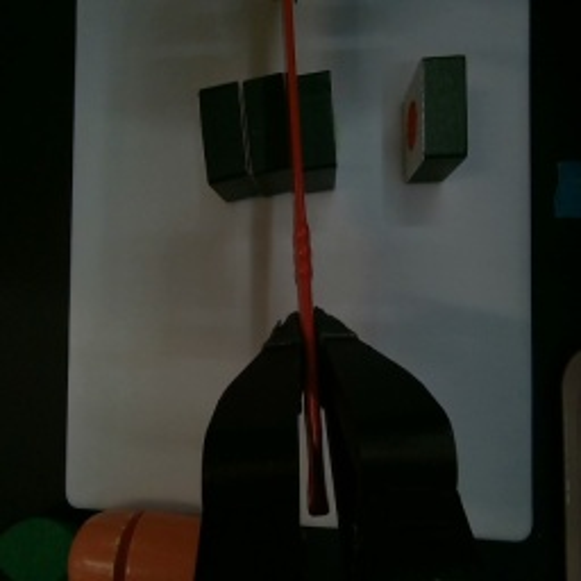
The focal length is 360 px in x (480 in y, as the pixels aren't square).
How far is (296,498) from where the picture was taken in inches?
2.83

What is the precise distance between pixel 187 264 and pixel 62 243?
0.080 metres

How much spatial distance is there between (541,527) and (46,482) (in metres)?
0.290

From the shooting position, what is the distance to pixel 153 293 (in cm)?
21.1

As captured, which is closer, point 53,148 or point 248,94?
point 248,94

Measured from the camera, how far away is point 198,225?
0.209 meters

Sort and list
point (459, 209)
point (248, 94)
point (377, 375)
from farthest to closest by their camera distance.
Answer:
point (459, 209)
point (248, 94)
point (377, 375)

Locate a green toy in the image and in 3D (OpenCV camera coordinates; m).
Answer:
[28,550], at (-0.156, 0.114, 0.207)

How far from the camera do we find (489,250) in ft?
0.645

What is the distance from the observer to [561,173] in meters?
0.193

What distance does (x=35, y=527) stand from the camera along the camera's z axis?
0.683 feet

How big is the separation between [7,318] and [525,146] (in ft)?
1.037

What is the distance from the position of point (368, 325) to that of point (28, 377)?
0.209 metres

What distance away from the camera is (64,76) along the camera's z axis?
216 millimetres

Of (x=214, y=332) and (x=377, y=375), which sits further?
(x=214, y=332)

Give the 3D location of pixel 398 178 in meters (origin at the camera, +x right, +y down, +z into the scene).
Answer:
(0.060, -0.048, 0.201)

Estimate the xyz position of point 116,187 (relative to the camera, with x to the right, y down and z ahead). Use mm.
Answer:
(-106, -47, 213)

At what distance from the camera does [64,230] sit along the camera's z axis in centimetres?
21.6

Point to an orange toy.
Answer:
[128,545]
